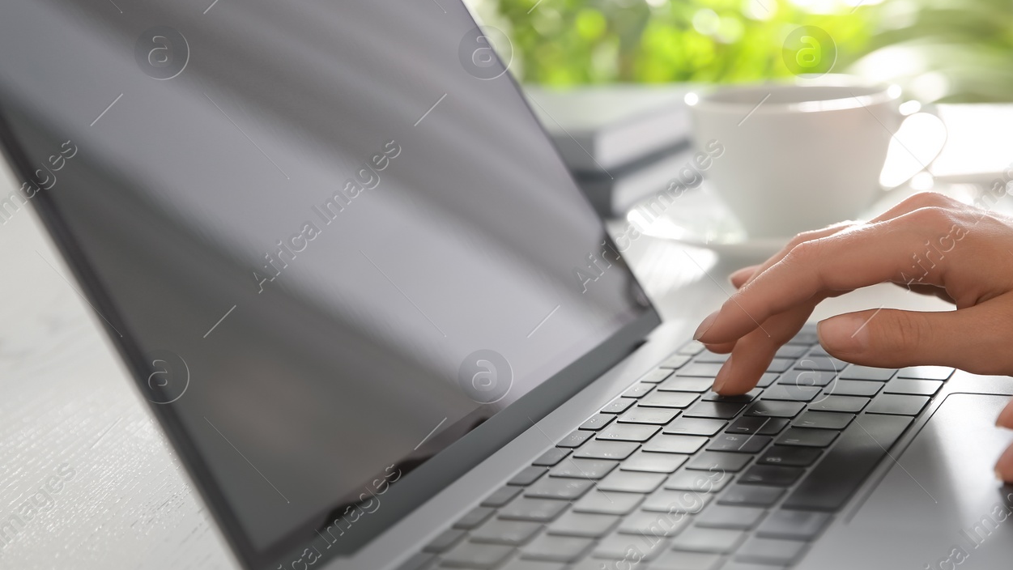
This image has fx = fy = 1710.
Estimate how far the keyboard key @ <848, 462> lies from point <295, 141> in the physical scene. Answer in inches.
~9.2 in.
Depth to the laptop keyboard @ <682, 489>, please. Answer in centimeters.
~56.1 cm.
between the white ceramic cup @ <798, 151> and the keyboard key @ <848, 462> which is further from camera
The white ceramic cup.
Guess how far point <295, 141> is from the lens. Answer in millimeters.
~635 mm.
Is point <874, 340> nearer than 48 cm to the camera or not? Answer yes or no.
No.
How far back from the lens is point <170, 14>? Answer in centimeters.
~61.4 cm.
